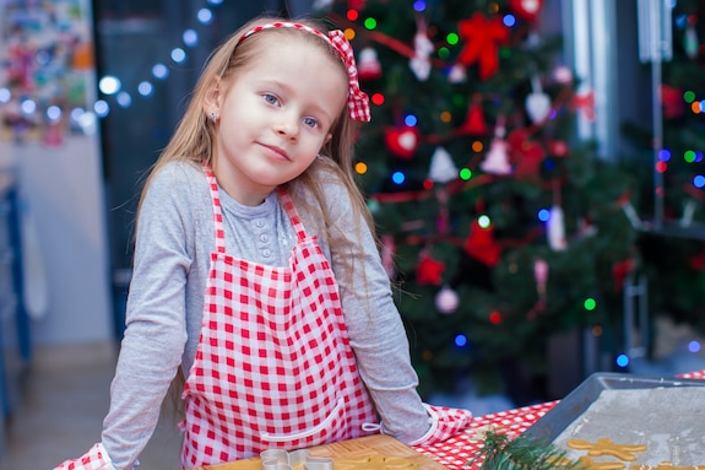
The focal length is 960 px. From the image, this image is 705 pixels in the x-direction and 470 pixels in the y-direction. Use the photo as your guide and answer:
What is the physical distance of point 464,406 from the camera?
336 centimetres

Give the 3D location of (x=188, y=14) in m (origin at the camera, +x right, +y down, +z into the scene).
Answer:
(-0.94, -1.26, 5.45)

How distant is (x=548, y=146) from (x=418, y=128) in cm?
44

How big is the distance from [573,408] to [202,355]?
436mm

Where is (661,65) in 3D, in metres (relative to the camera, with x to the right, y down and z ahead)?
(1.14, -0.62, 3.53)

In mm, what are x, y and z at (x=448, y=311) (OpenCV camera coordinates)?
(311, 247, 3107)

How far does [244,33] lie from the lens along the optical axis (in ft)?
3.88

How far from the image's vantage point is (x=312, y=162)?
120cm

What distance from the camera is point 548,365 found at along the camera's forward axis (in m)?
3.61

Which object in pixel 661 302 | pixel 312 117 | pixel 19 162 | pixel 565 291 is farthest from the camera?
pixel 19 162

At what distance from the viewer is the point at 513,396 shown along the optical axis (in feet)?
12.0

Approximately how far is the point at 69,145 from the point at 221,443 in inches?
160

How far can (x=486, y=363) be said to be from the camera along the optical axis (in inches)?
128

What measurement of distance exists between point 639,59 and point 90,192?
2839 millimetres

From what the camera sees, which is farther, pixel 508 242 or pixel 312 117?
pixel 508 242

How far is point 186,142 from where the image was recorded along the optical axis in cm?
120

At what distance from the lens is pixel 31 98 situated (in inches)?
192

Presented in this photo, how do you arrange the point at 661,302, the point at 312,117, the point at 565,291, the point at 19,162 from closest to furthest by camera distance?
the point at 312,117 → the point at 565,291 → the point at 661,302 → the point at 19,162

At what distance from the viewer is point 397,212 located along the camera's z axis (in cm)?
310

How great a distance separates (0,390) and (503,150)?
6.84 feet

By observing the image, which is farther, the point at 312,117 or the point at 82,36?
the point at 82,36

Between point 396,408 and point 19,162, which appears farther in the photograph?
point 19,162

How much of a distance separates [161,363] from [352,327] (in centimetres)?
25
